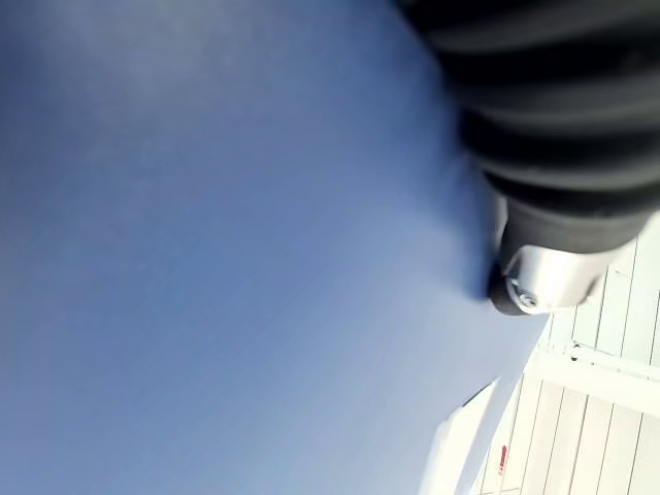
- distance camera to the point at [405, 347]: 77 mm
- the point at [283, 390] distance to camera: 55 mm
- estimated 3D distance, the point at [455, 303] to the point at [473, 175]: 34 mm
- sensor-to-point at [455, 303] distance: 85 mm
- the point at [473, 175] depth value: 71 mm
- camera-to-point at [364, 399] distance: 73 mm
